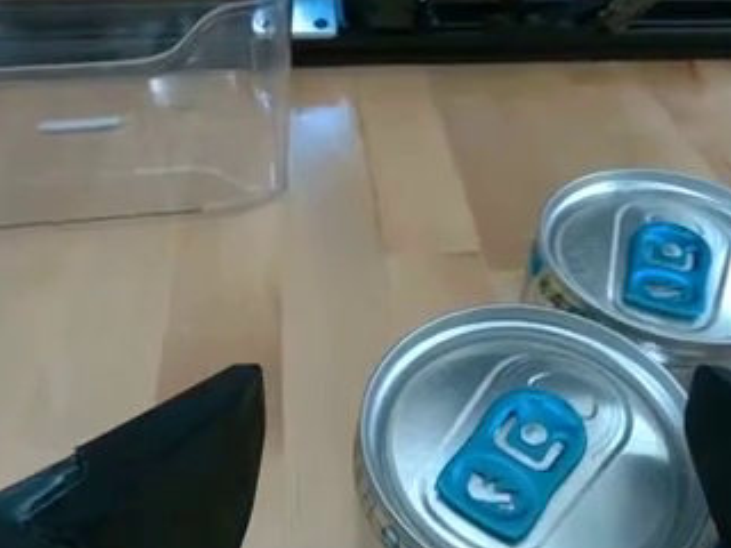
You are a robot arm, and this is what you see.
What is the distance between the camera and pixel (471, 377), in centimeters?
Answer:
11.9 cm
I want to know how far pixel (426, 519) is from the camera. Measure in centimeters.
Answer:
10.1 cm
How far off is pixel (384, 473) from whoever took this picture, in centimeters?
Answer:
10.6 cm
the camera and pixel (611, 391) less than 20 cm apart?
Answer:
yep
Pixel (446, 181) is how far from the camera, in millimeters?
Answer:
387 mm
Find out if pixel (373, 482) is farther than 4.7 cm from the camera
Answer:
yep
